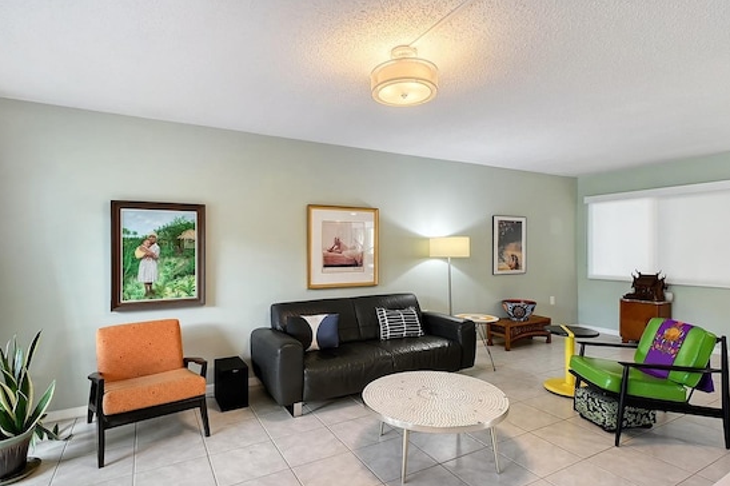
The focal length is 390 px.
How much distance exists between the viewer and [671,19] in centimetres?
200

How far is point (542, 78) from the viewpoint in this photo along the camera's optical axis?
2671 millimetres

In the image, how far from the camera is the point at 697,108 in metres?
3.29

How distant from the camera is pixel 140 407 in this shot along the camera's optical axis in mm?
2600

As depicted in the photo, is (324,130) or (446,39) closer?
(446,39)

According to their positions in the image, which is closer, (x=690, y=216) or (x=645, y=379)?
(x=645, y=379)

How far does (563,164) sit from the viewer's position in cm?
545

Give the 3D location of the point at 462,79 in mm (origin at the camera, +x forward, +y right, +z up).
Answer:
(2684, 663, 1112)

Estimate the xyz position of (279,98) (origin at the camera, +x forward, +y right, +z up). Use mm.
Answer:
(3007, -655, 1104)

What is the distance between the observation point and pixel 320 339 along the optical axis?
363cm

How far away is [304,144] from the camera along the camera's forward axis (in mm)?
4161

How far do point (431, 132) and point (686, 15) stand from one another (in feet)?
7.12

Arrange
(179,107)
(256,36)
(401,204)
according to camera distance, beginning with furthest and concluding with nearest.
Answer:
(401,204) > (179,107) > (256,36)

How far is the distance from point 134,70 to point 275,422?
270cm

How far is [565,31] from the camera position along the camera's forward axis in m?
2.10

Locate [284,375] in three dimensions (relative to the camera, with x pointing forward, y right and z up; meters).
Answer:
(3.04, -0.63, -1.04)

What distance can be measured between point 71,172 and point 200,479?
2.55 metres

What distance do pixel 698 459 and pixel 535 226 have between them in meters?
3.91

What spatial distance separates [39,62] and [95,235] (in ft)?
4.37

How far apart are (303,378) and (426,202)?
2767 millimetres

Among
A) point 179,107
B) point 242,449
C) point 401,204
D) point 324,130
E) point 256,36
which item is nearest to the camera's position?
point 256,36

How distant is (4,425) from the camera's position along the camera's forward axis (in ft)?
7.49

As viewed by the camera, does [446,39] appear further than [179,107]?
No
